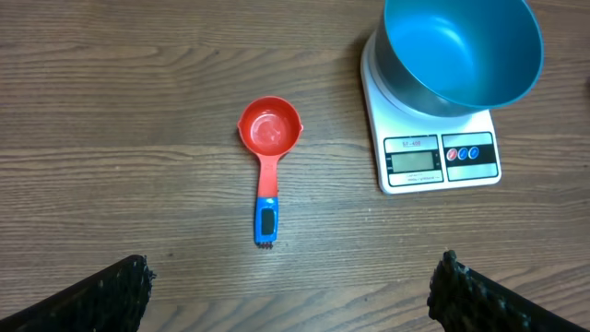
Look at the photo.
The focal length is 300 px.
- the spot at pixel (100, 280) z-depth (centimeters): 7.4
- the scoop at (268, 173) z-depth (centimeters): 30.4
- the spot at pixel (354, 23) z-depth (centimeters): 39.7
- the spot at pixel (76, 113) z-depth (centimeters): 31.5
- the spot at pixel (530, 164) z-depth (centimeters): 38.0
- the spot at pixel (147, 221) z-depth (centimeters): 29.9
